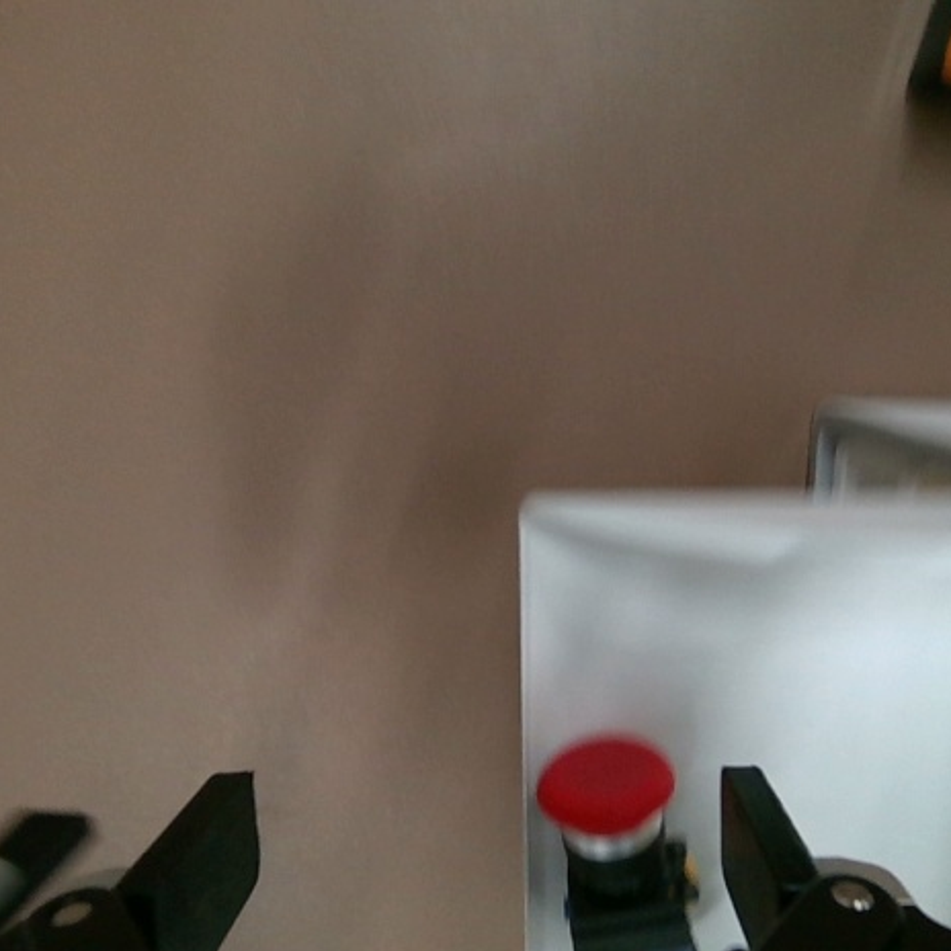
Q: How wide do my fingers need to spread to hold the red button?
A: Roughly 1.6 inches
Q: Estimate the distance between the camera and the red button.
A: Roughly 8.8 inches
